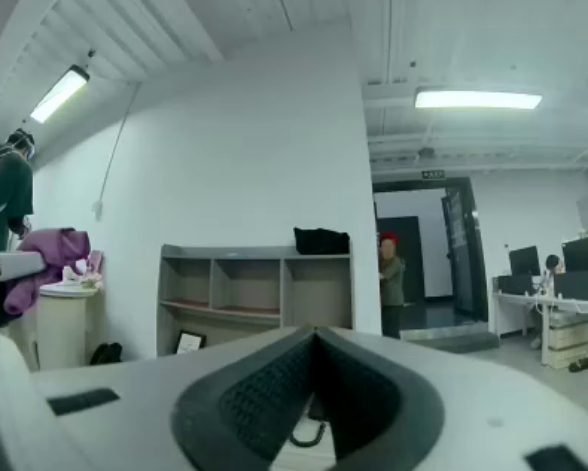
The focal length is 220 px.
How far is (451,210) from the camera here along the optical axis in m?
3.513

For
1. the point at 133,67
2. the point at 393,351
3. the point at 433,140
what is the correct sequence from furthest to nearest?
1. the point at 433,140
2. the point at 133,67
3. the point at 393,351

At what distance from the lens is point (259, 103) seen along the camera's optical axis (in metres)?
1.186

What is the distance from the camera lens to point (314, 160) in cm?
101.6

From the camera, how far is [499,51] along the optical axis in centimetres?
106.9

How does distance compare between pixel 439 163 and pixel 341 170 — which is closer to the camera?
pixel 341 170

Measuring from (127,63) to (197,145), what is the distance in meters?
1.475

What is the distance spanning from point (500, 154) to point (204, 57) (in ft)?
14.189

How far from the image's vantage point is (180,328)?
3.485ft

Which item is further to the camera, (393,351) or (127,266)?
(127,266)

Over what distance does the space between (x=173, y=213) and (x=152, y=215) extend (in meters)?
0.184

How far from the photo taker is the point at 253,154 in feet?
3.688

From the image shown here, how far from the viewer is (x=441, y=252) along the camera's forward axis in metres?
3.632

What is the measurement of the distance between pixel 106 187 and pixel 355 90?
1943 millimetres

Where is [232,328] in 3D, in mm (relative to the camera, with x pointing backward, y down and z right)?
(-983, 423, -278)

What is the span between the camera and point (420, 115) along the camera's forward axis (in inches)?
79.84

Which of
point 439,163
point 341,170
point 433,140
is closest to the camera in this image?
point 341,170

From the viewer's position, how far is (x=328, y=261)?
91.6 centimetres

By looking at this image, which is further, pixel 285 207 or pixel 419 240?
pixel 419 240

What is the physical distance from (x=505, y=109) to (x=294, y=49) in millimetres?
2434

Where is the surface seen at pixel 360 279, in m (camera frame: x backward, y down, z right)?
(-0.866, 0.179, 0.264)

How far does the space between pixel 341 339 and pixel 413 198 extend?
14.736 ft

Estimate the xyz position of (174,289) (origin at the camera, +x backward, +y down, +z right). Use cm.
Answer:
(-106.3, 27.8, -59.6)
